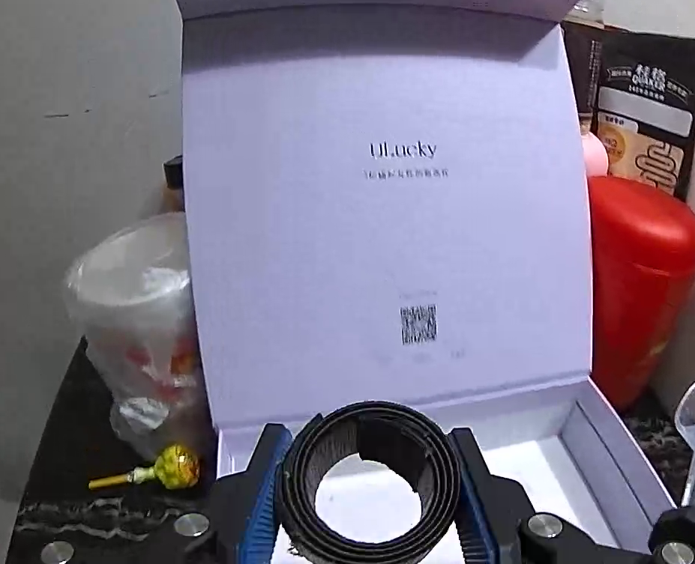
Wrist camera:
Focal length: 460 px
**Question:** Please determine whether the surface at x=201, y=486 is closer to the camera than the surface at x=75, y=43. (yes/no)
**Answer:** Yes

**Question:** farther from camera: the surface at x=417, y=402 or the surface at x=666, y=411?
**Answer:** Of the surface at x=417, y=402 and the surface at x=666, y=411, the one sitting further away is the surface at x=666, y=411.

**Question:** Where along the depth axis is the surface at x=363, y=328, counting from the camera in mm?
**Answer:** From the viewpoint of this photo, the surface at x=363, y=328 is 232 millimetres away.

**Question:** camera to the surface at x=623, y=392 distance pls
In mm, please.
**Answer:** The photo places the surface at x=623, y=392 at a depth of 279 millimetres.

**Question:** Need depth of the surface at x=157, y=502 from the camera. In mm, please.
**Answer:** The distance from the camera to the surface at x=157, y=502 is 247 millimetres.

